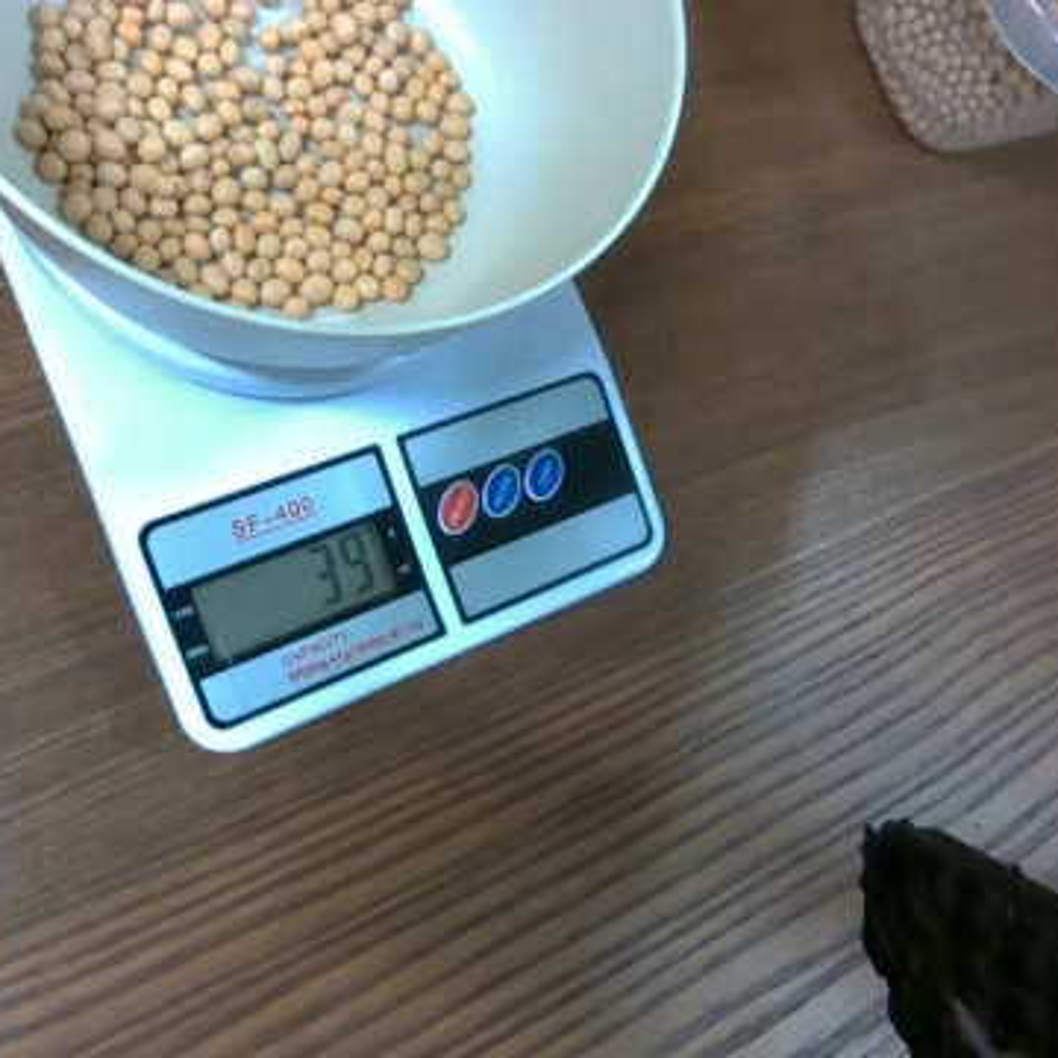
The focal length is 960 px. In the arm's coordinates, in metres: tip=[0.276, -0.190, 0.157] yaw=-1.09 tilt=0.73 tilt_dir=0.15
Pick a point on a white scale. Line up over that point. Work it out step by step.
White scale: pixel (357, 527)
Spot straight below the gripper: (259, 791)
Offset right in the picture ≈ 0.020 m
Offset up in the picture ≈ 0.069 m
Picture right, in the arm's axes = (cos(yaw), sin(yaw)) = (cos(-1.09), sin(-1.09)) = (0.462, -0.887)
Picture up, in the arm's axes = (-sin(yaw), cos(yaw)) = (0.887, 0.462)
Move = offset right × picture right + offset up × picture up = 0.020 × (0.462, -0.887) + 0.069 × (0.887, 0.462) = (0.070, 0.014) m
Goal = tip + move = (0.276, -0.190) + (0.070, 0.014) = (0.346, -0.176) m
Length of the move = √(0.070² + 0.014²) = 0.071 m
Lined up to begin with (within 0.02 m)? 0.071 ≥ 0.02, so no
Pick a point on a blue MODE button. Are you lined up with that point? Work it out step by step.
Blue MODE button: pixel (545, 468)
Spot straight below the gripper: (259, 791)
Offset right in the picture ≈ 0.075 m
Offset up in the picture ≈ 0.092 m
Picture right, in the arm's axes = (cos(yaw), sin(yaw)) = (cos(-1.09), sin(-1.09)) = (0.462, -0.887)
Picture up, in the arm's axes = (-sin(yaw), cos(yaw)) = (0.887, 0.462)
Move = offset right × picture right + offset up × picture up = 0.075 × (0.462, -0.887) + 0.092 × (0.887, 0.462) = (0.116, -0.024) m
Goal = tip + move = (0.276, -0.190) + (0.116, -0.024) = (0.392, -0.214) m
Length of the move = √(0.116² + (-0.024)²) = 0.118 m
Lined up (within 0.02 m)? 0.118 ≥ 0.02, so no
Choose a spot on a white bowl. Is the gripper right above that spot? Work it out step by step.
White bowl: pixel (571, 63)
Spot straight below the gripper: (259, 791)
Offset right in the picture ≈ 0.061 m
Offset up in the picture ≈ 0.181 m
Picture right, in the arm's axes = (cos(yaw), sin(yaw)) = (cos(-1.09), sin(-1.09)) = (0.462, -0.887)
Picture up, in the arm's axes = (-sin(yaw), cos(yaw)) = (0.887, 0.462)
Move = offset right × picture right + offset up × picture up = 0.061 × (0.462, -0.887) + 0.181 × (0.887, 0.462) = (0.189, 0.030) m
Goal = tip + move = (0.276, -0.190) + (0.189, 0.030) = (0.465, -0.160) m
Length of the move = √(0.189² + 0.030²) = 0.191 m
Lined up (within 0.02 m)? 0.191 ≥ 0.02, so no
